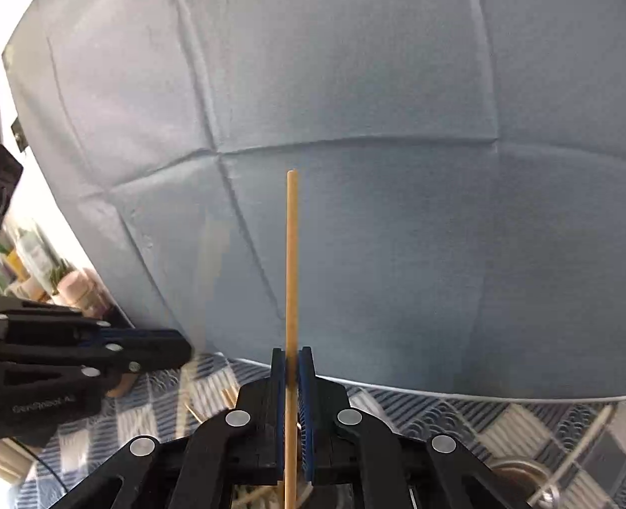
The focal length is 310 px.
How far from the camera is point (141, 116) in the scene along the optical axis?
0.234 m

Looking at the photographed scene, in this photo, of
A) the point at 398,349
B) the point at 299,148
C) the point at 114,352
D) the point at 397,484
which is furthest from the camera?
the point at 398,349

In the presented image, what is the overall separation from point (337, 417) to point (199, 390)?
417 mm

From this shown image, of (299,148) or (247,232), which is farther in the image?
(247,232)

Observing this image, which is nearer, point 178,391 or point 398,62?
point 398,62

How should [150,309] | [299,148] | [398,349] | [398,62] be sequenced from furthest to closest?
[150,309]
[398,349]
[299,148]
[398,62]

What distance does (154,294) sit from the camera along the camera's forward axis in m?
0.422

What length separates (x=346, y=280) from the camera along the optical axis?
0.276 m

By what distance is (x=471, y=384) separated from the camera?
311 mm

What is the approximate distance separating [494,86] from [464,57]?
25 mm

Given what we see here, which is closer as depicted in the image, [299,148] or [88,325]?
[88,325]

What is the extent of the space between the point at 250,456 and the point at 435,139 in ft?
0.640

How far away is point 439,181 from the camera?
0.640 ft

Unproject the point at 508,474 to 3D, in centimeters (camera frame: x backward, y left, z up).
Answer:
(-21.8, -22.1, -22.7)

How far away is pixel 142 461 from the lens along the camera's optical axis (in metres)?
0.052

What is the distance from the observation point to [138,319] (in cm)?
50.5

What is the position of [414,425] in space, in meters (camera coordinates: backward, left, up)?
(-0.321, -0.130, -0.205)

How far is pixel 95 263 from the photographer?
442 mm

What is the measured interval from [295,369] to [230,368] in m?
0.369

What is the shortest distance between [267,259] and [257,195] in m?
0.067

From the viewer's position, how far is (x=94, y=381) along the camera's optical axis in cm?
8.8

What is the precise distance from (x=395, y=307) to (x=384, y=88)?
0.616ft

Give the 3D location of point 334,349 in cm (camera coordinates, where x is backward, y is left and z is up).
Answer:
(-35.0, -2.7, -11.0)
